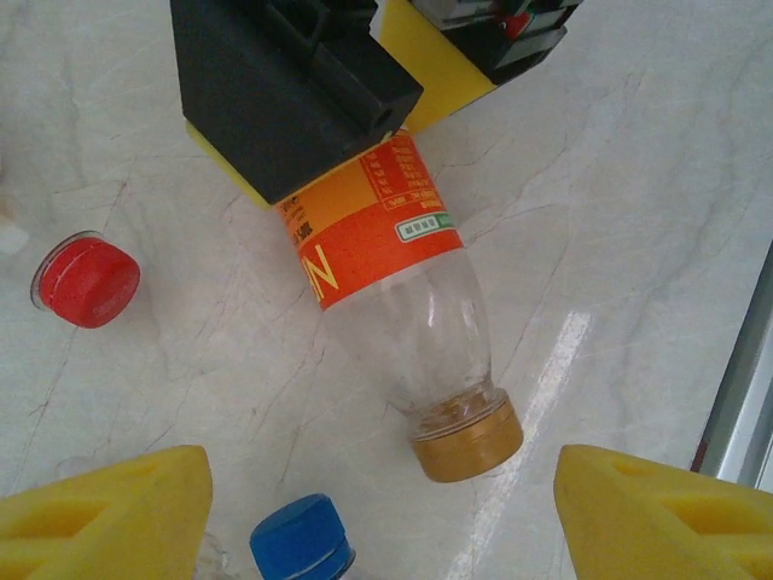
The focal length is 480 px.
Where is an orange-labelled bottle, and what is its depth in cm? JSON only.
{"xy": [379, 231], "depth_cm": 15.2}
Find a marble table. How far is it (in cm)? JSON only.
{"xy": [628, 181], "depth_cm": 22.9}
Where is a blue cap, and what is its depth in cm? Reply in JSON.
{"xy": [302, 538], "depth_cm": 15.2}
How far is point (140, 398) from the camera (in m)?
0.191
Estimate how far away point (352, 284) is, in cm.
15.6
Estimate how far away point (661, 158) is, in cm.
23.3
